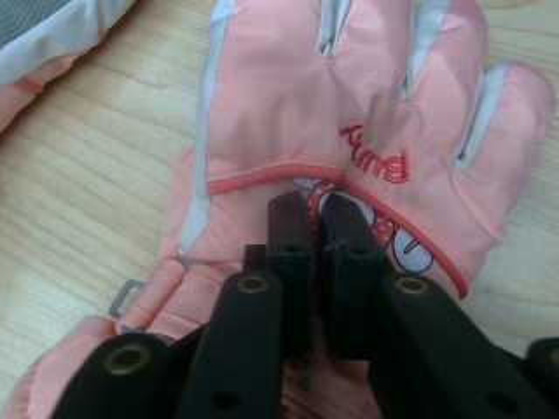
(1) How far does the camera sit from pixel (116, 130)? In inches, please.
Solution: Roughly 5.7 in
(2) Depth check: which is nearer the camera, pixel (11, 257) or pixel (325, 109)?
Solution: Pixel (325, 109)
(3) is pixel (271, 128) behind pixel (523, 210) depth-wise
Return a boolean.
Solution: False
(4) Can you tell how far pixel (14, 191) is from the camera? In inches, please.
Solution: Roughly 5.4 in
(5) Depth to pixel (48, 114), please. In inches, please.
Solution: Roughly 5.8 in
